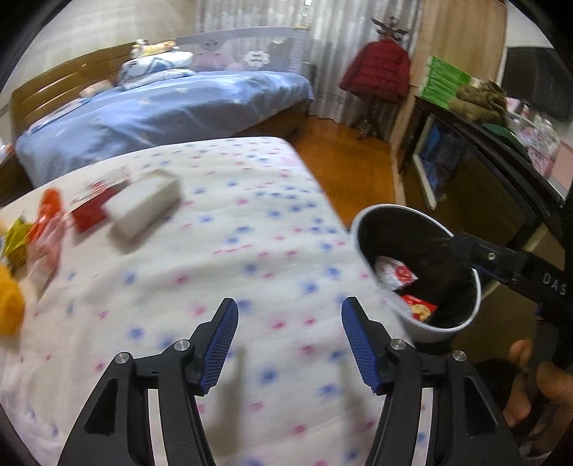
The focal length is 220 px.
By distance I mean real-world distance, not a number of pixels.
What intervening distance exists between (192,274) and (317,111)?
8.378ft

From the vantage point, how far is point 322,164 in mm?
1368

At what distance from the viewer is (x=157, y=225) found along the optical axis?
19.5cm

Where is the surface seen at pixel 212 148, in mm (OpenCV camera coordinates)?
(-122, -155, 313)

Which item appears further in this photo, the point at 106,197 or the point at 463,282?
the point at 463,282

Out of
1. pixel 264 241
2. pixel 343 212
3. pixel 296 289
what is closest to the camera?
pixel 296 289

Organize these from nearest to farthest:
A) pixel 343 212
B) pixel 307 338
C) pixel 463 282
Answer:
pixel 307 338, pixel 463 282, pixel 343 212

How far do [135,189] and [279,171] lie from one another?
0.182 meters

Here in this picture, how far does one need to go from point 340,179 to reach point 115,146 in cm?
116.8

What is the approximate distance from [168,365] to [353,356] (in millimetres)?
123

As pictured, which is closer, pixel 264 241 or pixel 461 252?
pixel 461 252

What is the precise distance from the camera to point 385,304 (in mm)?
173

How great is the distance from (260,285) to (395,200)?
124.0cm

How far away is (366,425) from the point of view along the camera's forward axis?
10.4 centimetres

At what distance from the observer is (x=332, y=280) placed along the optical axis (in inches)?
7.15

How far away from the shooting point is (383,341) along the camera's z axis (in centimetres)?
7.7

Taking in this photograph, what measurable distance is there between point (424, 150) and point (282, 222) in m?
1.035

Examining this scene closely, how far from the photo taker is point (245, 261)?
0.595 ft

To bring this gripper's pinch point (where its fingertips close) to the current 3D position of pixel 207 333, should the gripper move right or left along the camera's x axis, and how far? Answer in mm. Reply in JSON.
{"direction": "left", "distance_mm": 34}

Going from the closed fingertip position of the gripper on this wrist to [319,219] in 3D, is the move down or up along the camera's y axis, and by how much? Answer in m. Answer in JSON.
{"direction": "up", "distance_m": 0.063}

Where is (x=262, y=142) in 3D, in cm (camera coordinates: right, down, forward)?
(-4.7, -17.9, 34.8)

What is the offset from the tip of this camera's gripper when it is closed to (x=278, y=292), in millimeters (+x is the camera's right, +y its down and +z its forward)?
(-9, 1, 37)

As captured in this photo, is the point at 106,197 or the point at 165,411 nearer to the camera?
the point at 165,411

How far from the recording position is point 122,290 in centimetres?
14.4

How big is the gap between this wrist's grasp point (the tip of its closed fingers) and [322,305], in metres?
0.043

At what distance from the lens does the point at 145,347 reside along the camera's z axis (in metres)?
0.120

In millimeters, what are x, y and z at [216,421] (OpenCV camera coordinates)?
(-44, 106, 98)
